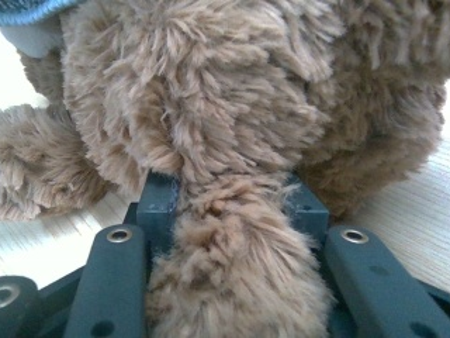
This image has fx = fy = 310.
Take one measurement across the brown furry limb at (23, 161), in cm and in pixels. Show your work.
Actual span ≈ 5.5 cm
Edge pixels: (17, 108), (30, 218)
Apparent span = √((30 - 17)² + (218 - 108)²) = 111 px
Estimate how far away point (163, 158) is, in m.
0.077
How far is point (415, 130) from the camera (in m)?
0.082
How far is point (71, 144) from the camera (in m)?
0.150
